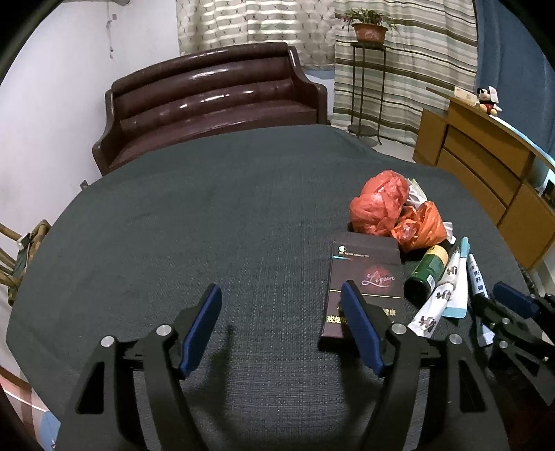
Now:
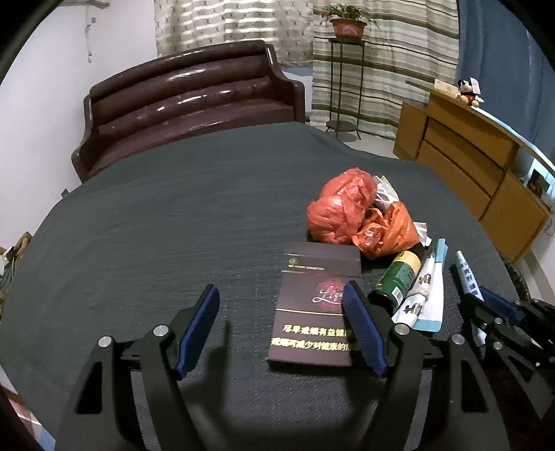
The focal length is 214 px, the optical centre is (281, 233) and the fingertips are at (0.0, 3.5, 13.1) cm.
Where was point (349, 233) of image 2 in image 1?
[388, 226]
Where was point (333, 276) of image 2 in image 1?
[377, 263]
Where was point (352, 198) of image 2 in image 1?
[391, 196]
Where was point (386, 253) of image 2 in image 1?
[419, 247]
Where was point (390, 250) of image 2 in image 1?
[423, 244]
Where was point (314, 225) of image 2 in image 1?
[357, 218]
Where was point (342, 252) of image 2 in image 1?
[383, 243]
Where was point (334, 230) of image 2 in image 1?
[375, 223]
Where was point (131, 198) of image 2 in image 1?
[163, 189]
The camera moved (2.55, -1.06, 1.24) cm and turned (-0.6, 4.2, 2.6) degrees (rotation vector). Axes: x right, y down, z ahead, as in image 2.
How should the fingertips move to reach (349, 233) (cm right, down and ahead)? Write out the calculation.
In image 1: (388, 226)
Lens distortion: too large to triangulate
Depth by eye ≈ 15.3 cm
Right of the camera ≈ 5.1 cm
Down from the camera ≈ 0.0 cm
Offset = (right, down, depth) - fingertips = (5.1, 0.0, 15.3) - (0.0, 3.5, 13.1) = (5.1, -3.5, 2.2) cm
Between the fingers? no
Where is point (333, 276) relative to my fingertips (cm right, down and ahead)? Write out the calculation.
In image 1: (377, 263)
Lens distortion: too large to triangulate
Depth by eye ≈ 13.3 cm
Right of the camera ≈ 3.4 cm
Down from the camera ≈ 2.8 cm
Offset = (right, down, depth) - fingertips = (3.4, 2.8, 13.3) - (0.0, 3.5, 13.1) = (3.4, -0.7, 0.2) cm
Between the fingers? maybe
